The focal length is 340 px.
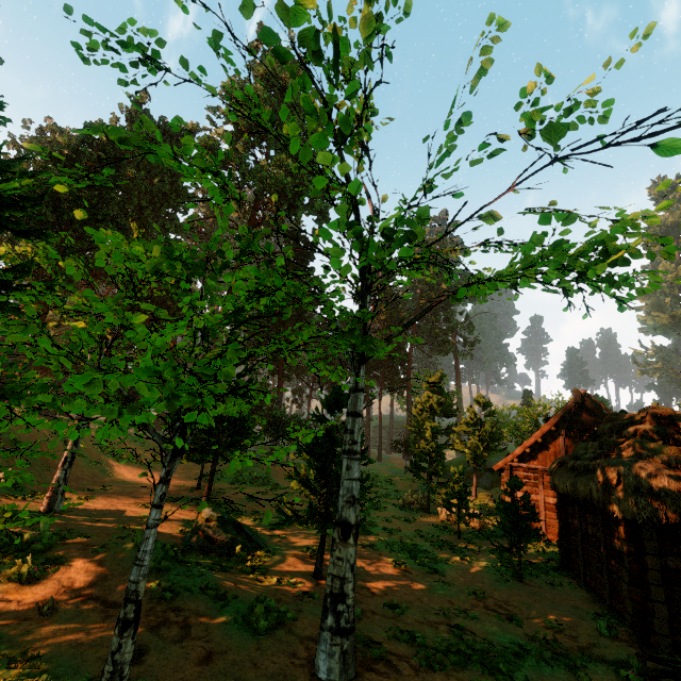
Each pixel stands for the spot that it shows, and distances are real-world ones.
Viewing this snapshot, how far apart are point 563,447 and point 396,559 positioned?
1180cm

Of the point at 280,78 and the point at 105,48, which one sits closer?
the point at 105,48

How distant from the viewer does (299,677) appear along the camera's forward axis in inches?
239

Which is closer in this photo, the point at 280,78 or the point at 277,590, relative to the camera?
the point at 277,590

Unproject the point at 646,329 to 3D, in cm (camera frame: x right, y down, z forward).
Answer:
(7182, -262, 7994)

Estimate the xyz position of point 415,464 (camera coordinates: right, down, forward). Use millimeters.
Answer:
(5380, 8891, 24422)

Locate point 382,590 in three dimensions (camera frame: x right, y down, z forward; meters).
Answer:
(1.36, 8.10, 11.05)

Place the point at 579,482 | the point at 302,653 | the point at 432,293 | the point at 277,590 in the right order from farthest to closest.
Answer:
the point at 432,293 > the point at 579,482 > the point at 277,590 > the point at 302,653

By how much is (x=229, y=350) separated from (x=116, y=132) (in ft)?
14.4

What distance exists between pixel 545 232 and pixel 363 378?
5098 mm

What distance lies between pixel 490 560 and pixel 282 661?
11.8 m

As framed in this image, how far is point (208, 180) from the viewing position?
21.6ft

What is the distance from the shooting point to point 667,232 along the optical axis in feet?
261

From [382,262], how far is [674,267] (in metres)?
97.8

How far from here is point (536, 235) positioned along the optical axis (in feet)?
24.5

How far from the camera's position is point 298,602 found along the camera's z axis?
364 inches

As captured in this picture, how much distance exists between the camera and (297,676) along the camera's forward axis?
6098mm

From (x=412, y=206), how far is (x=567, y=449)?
17887 millimetres

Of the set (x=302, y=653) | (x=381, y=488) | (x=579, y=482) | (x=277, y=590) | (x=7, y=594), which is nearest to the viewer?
(x=302, y=653)

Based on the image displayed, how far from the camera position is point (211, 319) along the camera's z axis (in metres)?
4.16

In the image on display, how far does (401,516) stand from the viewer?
21.8 meters

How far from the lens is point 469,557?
1502cm

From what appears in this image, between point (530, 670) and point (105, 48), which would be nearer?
point (105, 48)
